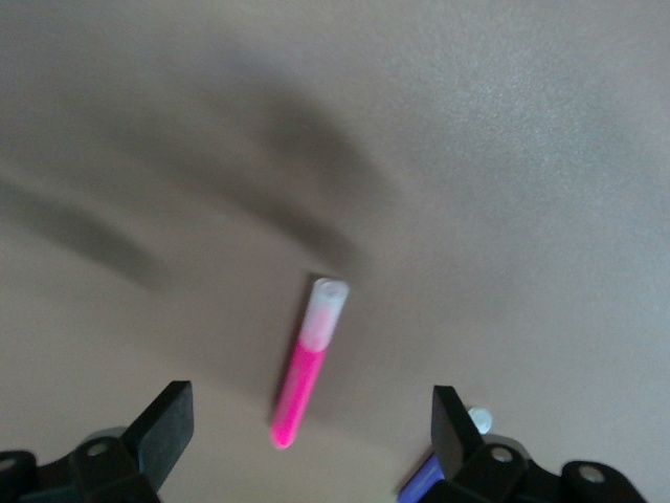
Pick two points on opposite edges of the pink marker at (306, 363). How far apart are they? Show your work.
Physical size: about 1.6 cm
Opposite edges: (292, 358), (320, 368)
Size in the image = sqrt((320 - 292)^2 + (368 - 358)^2) = 30 px
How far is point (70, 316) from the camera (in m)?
0.196
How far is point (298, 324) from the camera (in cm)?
20.4
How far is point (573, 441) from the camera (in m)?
0.277
